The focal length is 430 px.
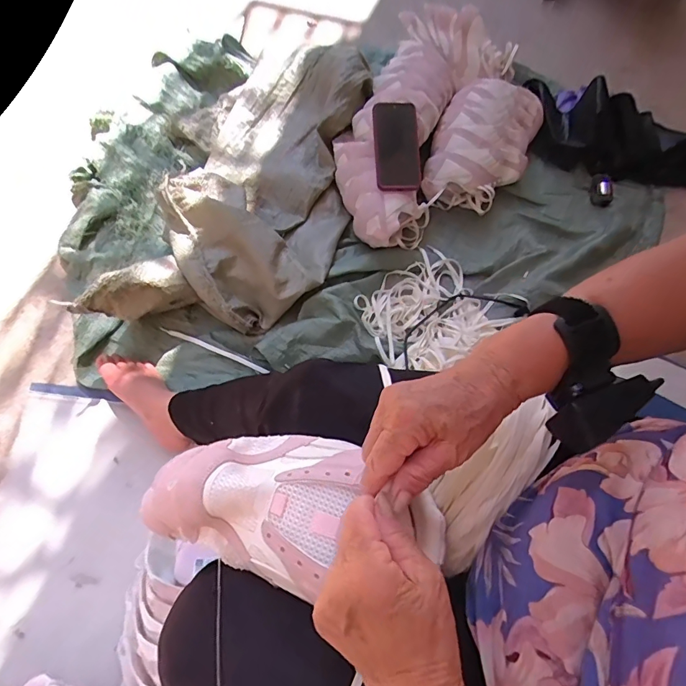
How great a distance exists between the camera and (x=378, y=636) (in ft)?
0.734

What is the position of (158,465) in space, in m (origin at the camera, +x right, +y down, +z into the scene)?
(-0.308, 0.204, 0.716)

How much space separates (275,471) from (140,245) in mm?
664

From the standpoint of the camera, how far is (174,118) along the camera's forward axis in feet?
3.126

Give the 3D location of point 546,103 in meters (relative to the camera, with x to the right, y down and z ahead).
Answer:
(0.498, -0.587, 1.063)

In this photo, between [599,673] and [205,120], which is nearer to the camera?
[599,673]

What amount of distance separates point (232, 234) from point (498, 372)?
56.7 centimetres

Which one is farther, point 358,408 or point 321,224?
point 321,224

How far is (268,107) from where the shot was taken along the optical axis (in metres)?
0.918

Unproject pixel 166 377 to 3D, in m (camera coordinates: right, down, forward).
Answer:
(-0.315, 0.062, 0.767)

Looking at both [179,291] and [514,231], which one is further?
[514,231]

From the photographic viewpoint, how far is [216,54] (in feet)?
3.446

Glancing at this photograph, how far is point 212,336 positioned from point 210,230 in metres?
0.184

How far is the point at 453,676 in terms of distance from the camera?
0.220m

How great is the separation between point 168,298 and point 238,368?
0.168 meters

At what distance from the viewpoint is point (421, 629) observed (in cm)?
22.5

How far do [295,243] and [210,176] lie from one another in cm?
19.0

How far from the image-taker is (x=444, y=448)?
0.273m

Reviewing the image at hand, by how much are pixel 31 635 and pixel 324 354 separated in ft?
1.933

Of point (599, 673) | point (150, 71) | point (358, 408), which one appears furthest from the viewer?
point (150, 71)

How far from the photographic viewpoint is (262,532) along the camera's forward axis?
33.9cm

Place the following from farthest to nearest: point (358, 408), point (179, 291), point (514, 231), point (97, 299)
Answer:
point (514, 231)
point (179, 291)
point (97, 299)
point (358, 408)

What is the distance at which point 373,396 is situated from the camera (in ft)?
1.361
